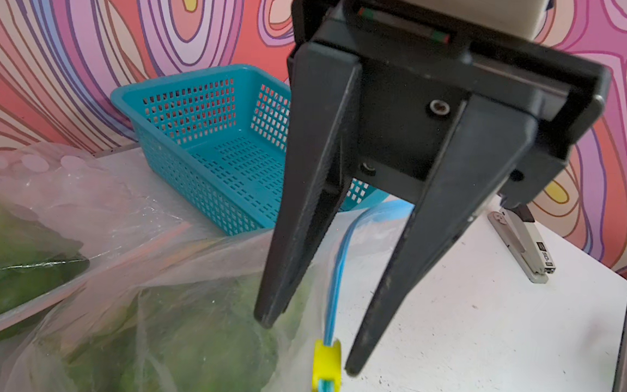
> For the spot at (x=32, y=38) and the spot at (x=577, y=120), whose distance to the camera is larger? Answer in a sentence.
The spot at (x=32, y=38) is deeper.
> Range to the spot at (x=209, y=23) in inches? Answer in a sentence.
It's roughly 24.5 in from the lens.
> Please estimate how far the spot at (x=73, y=227) lies from the spot at (x=287, y=175). (Unit: inches) Answer in a sentence.
That's roughly 13.7 in.
> Estimate the camera's range to the spot at (x=468, y=206). (Unit: inches) Answer in a sentence.
Its depth is about 4.0 in.
> How far away from the viewer does the spot at (x=510, y=72) sit in inches? Tell me briefly.
Looks like 4.3 in.
